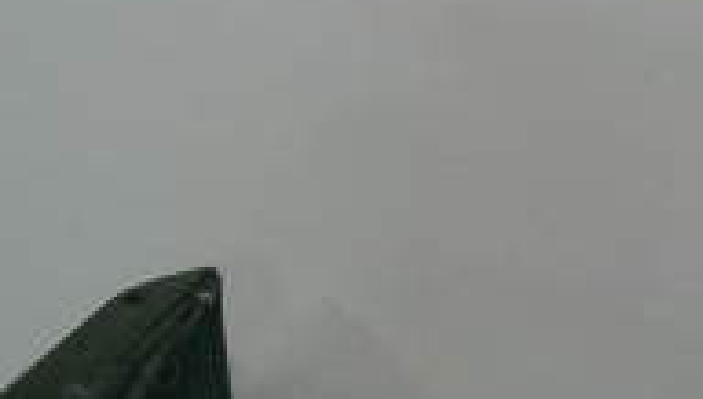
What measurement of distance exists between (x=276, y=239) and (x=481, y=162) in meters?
0.034

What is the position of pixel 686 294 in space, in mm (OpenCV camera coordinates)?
(48, 13, 108)

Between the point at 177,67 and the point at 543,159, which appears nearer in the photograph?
the point at 543,159

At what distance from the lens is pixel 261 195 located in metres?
0.128

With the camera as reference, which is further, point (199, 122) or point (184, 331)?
point (199, 122)

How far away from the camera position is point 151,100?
0.141 m

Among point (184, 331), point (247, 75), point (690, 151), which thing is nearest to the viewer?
point (184, 331)

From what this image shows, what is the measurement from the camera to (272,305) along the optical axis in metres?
0.117

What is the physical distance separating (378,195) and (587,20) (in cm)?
5.0

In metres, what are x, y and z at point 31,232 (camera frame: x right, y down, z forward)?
(-0.048, 0.005, 0.130)

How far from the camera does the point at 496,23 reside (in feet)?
0.460

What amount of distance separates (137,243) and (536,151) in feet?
0.205

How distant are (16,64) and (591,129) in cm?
9.9

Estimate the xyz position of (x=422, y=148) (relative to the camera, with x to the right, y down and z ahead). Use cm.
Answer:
(1.2, -0.8, 12.8)

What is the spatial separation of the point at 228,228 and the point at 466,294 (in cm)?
3.8

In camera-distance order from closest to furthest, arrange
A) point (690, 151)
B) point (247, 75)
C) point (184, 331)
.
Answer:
1. point (184, 331)
2. point (690, 151)
3. point (247, 75)

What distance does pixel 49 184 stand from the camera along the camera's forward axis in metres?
0.134

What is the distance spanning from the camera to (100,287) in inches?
4.84

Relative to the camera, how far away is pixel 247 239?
0.406 feet

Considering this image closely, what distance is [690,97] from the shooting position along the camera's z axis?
0.413 feet

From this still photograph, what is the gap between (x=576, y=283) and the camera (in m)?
0.111

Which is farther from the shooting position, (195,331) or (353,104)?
(353,104)

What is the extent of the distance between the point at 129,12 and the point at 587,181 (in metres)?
0.087
